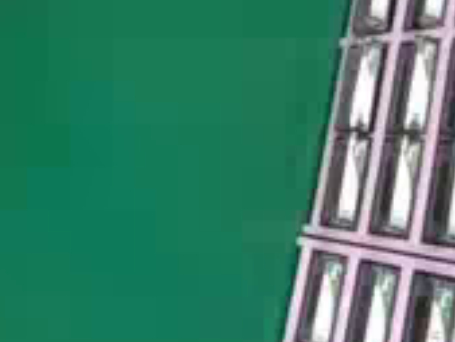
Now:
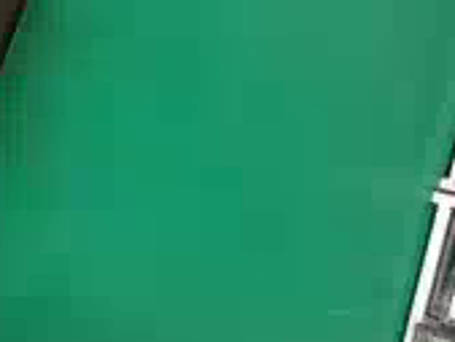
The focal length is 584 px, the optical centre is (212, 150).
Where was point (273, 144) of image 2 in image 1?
[153, 201]
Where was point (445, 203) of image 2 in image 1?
[307, 245]
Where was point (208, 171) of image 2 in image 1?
[97, 225]
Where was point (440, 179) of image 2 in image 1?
[303, 225]
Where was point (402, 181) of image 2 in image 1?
[269, 228]
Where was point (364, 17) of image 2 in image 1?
[228, 93]
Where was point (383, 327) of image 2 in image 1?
out of view
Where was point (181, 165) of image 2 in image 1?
[73, 222]
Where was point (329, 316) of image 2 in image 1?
out of view
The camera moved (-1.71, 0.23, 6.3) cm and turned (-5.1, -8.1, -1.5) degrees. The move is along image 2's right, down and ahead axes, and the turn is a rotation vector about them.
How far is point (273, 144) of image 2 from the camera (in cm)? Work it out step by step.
Match in image 1: (153, 201)
Lens distortion: small
Without the rotation = (153, 201) rotated by (5.1, 8.1, 1.5) degrees = (235, 148)
Disparity in x = 235 − 273 = -38 px
Pixels from centre = 235 − 212 = 23 px
Depth = (focal length × move right − pixels from centre × move ahead) / disparity = (584 × (-1.71) − 23 × 6.3) / (-38) = (-998.64 − 144.9) / (-38) = -1143.54 / (-38) = 30.1 cm
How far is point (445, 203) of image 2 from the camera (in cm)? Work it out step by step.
Match in image 1: (307, 245)
Lens distortion: small
Without the rotation = (307, 245) rotated by (5.1, 8.1, 1.5) degrees = (391, 198)
Disparity in x = 391 − 445 = -54 px
Pixels from centre = 391 − 212 = 179 px
Depth = (focal length × move right − pixels from centre × move ahead) / disparity = (584 × (-1.71) − 179 × 6.3) / (-54) = (-998.64 − 1127.7) / (-54) = -2126.34 / (-54) = 39.4 cm
